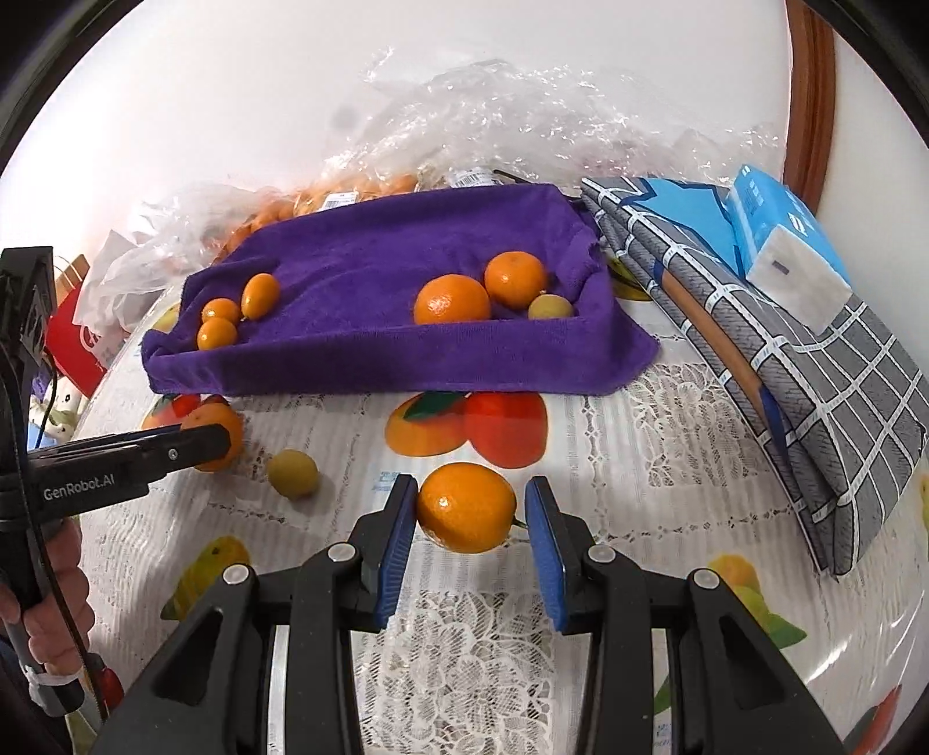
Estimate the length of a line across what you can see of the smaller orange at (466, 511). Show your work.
Real size ≈ 3.0 cm
Opposite edges: (460, 553), (473, 463)
Size in pixels = √((473 - 460)² + (553 - 463)²) = 91 px
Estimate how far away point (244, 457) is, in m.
0.18
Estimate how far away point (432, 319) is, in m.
0.19
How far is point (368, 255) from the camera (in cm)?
29.7
